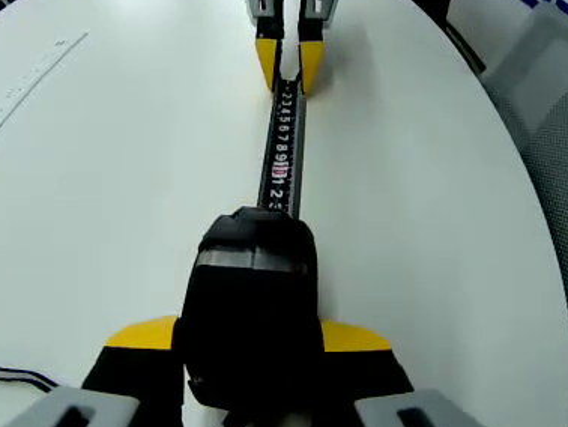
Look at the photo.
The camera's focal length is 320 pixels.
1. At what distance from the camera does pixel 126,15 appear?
Roughly 0.399 m
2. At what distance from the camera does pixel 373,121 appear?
Roughly 0.269 m
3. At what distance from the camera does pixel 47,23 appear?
Roughly 0.412 m
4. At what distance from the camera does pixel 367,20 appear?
Roughly 0.409 m
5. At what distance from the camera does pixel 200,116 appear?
Roughly 0.259 m
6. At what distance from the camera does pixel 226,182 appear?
Roughly 0.221 m
